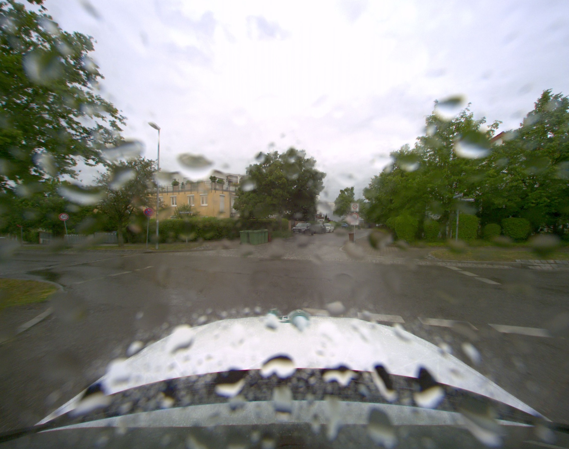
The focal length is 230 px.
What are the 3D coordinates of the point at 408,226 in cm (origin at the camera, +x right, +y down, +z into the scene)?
(911, 18, 1678)

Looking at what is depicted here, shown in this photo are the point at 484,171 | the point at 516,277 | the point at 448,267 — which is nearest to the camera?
the point at 516,277

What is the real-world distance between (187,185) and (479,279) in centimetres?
2976

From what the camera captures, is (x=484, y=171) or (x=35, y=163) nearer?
(x=35, y=163)

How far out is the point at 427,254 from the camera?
1098cm

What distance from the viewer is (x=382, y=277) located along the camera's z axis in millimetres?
6921

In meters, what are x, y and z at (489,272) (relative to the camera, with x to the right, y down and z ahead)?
(6.80, 1.58, 7.56)

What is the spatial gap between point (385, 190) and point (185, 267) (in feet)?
72.9

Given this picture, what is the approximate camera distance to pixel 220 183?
2850 centimetres

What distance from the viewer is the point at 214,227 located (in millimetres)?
21262

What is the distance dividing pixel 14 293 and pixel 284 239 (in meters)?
17.0

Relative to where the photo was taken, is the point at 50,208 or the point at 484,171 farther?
the point at 50,208

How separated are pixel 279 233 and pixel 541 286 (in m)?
17.5

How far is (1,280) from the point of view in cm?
743

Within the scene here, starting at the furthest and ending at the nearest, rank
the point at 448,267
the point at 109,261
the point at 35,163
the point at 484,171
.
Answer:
the point at 484,171 > the point at 109,261 > the point at 448,267 > the point at 35,163

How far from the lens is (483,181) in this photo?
48.2 ft

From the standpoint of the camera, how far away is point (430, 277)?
683cm

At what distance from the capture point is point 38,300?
5277 millimetres

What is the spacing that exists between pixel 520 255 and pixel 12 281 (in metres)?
18.3

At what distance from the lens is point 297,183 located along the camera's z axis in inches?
849

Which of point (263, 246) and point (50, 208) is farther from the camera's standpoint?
point (50, 208)

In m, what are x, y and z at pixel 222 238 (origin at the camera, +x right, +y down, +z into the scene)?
(-5.89, 1.30, 21.88)

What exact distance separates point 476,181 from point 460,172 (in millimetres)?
2595
